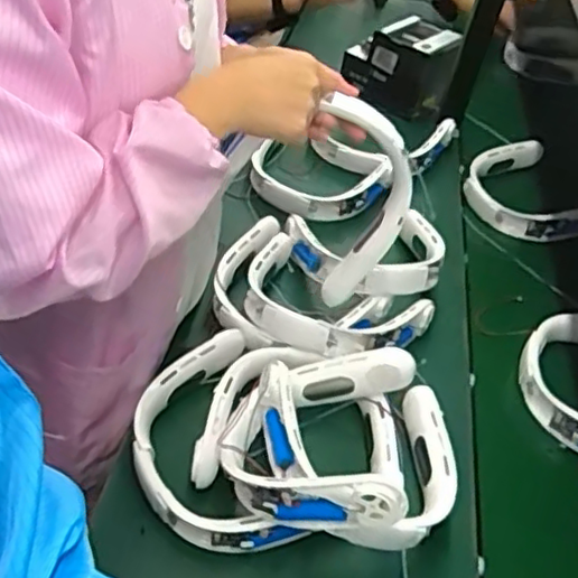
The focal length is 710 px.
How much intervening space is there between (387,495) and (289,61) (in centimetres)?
38.7

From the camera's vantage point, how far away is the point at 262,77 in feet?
1.930

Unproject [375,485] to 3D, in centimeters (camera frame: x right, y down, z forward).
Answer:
(7.5, 17.3, 64.3)

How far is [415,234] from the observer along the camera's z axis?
3.479 ft

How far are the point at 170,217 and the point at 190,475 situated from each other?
1.061ft

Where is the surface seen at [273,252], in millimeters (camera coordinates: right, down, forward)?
(-22, -51, 975)

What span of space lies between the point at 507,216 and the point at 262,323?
0.499m

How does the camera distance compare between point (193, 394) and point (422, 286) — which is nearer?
point (193, 394)

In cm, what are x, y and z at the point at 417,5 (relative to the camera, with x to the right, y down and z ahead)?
(29.6, -66.0, 164.2)

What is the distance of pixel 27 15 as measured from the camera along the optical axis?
1.357 feet

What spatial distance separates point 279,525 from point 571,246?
72.0 cm

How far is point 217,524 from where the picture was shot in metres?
0.710

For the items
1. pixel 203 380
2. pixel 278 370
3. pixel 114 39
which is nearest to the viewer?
pixel 114 39

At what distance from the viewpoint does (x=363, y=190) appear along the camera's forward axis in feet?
3.700

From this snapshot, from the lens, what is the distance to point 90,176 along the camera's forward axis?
501 millimetres

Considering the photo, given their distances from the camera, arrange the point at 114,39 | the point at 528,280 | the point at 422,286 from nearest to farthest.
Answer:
1. the point at 114,39
2. the point at 422,286
3. the point at 528,280

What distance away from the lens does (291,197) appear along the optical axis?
1093 mm

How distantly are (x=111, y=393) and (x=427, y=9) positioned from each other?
1.269 metres

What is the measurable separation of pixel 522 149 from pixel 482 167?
0.075m

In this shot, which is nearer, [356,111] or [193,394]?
[356,111]

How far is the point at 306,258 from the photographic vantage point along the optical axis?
100.5 centimetres

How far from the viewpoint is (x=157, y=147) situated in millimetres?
530
